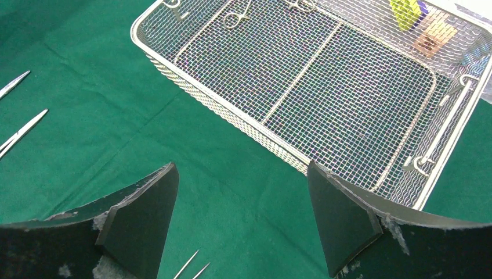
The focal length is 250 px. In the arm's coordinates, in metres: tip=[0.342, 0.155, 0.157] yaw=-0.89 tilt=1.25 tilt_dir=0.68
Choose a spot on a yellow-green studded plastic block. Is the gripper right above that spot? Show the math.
Yellow-green studded plastic block: pixel (407, 11)
Going straight down, the gripper lands at: (243, 200)
Offset right in the image ~ 0.211 m
Offset up in the image ~ 0.229 m
Image right, in the arm's axes = (cos(yaw), sin(yaw)) = (cos(-0.89), sin(-0.89)) = (0.629, -0.777)
Image up, in the arm's axes = (-sin(yaw), cos(yaw)) = (0.777, 0.629)
Move = offset right * image right + offset up * image up = 0.211 * (0.629, -0.777) + 0.229 * (0.777, 0.629) = (0.311, -0.020) m
Target = tip + move = (0.342, 0.155) + (0.311, -0.020) = (0.653, 0.135) m
Distance to move = sqrt(0.311**2 + (-0.020)**2) = 0.312 m
Lined up (within 0.02 m)? 0.312 >= 0.02, so no
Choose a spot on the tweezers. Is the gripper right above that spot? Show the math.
Tweezers: pixel (185, 265)
Going straight down, the gripper lands at: (243, 200)
Offset right in the image ~ -0.063 m
Offset up in the image ~ -0.068 m
Image right, in the arm's axes = (cos(yaw), sin(yaw)) = (cos(-0.89), sin(-0.89)) = (0.629, -0.777)
Image up, in the arm's axes = (-sin(yaw), cos(yaw)) = (0.777, 0.629)
Move = offset right * image right + offset up * image up = -0.063 * (0.629, -0.777) + (-0.068) * (0.777, 0.629) = (-0.092, 0.006) m
Target = tip + move = (0.342, 0.155) + (-0.092, 0.006) = (0.250, 0.161) m
Distance to move = sqrt((-0.092)**2 + 0.006**2) = 0.092 m
Lined up (within 0.02 m)? 0.092 >= 0.02, so no
